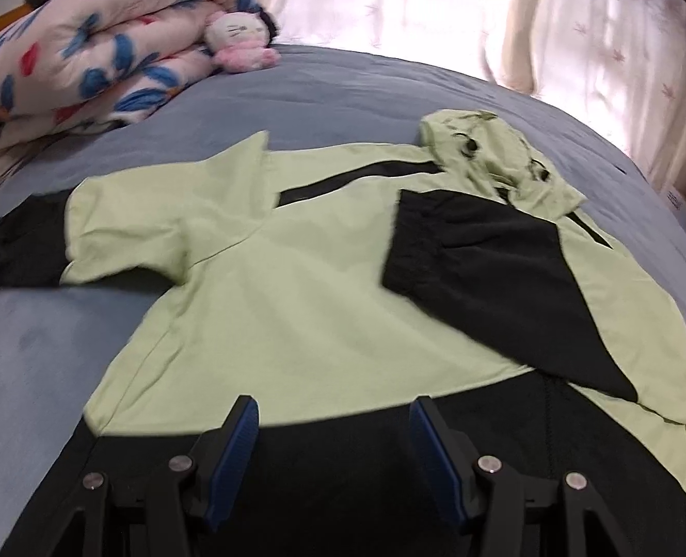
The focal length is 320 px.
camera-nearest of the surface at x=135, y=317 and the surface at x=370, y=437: The surface at x=370, y=437
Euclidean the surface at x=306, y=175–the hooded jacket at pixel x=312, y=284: 0.152 m
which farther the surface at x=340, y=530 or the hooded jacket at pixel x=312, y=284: The hooded jacket at pixel x=312, y=284
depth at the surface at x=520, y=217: 0.285 m
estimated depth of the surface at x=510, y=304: 0.220 m
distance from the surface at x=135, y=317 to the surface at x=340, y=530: 0.183 m
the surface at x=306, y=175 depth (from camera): 0.310 m
